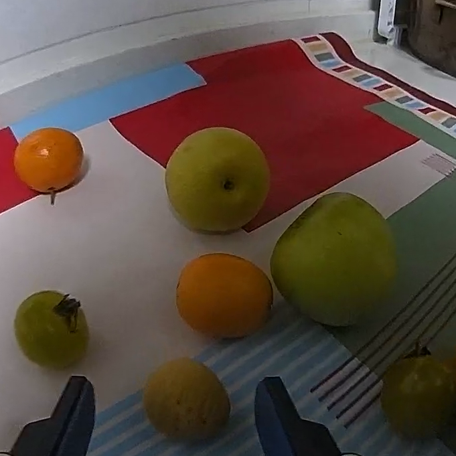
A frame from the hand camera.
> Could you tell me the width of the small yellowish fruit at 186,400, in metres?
About 0.025m
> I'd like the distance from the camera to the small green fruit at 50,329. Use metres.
About 0.142m
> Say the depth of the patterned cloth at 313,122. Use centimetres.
About 27.1cm
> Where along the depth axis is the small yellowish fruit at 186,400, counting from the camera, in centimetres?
About 12.1cm
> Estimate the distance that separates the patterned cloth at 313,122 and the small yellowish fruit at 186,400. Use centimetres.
About 23.5cm
